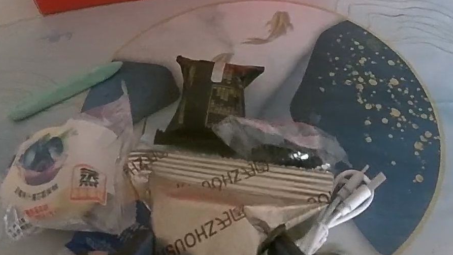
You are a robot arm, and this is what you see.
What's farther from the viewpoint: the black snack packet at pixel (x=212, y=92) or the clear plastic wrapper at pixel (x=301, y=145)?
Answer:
The black snack packet
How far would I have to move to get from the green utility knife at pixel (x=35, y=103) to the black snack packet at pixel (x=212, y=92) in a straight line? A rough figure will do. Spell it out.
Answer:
One hundred forty-three millimetres
